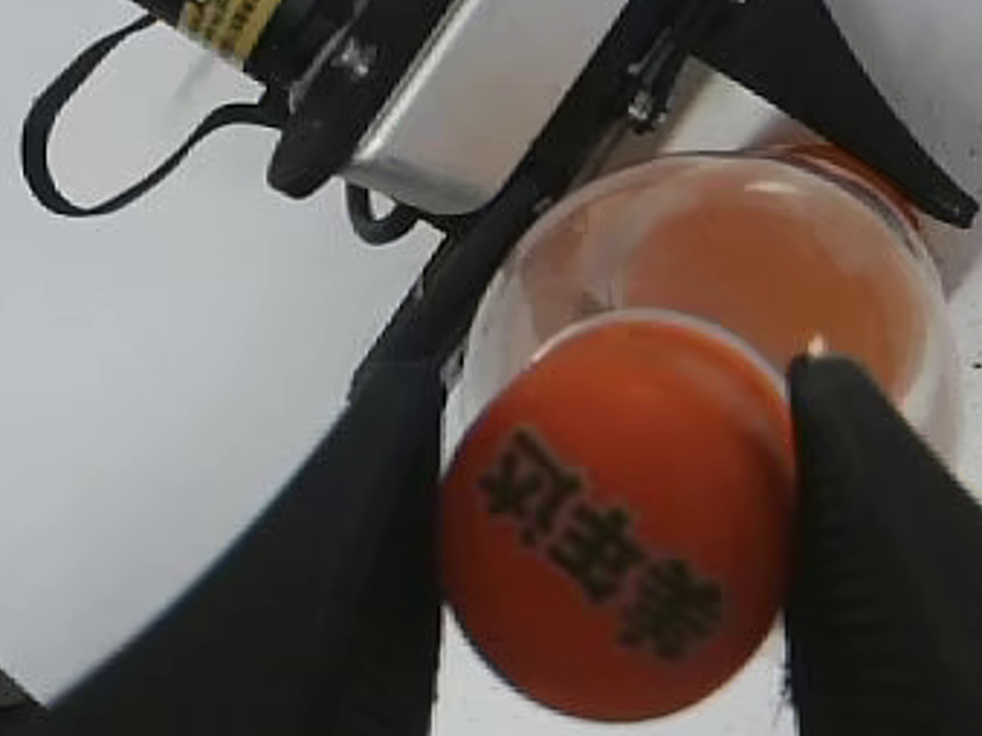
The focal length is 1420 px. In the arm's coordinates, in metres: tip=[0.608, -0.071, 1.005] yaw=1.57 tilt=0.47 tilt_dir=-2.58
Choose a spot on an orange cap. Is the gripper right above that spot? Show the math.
Orange cap: at (618, 494)
Spot straight below the gripper: (621, 478)
Error right in the image ~ 0.003 m
Error up in the image ~ 0.001 m
Image right, in the arm's axes = (cos(yaw), sin(yaw)) = (cos(1.57), sin(1.57)) = (0.001, 1.000)
Image up, in the arm's axes = (-sin(yaw), cos(yaw)) = (-1.000, 0.001)
Move = error right * image right + error up * image up = 0.003 * (0.001, 1.000) + 0.001 * (-1.000, 0.001) = (-0.001, 0.003) m
Goal = tip + move = (0.608, -0.071) + (-0.001, 0.003) = (0.607, -0.068) m
Length of the move = sqrt((-0.001)**2 + 0.003**2) = 0.003 m
Lined up (within 0.02 m)? 0.003 < 0.02, so yes
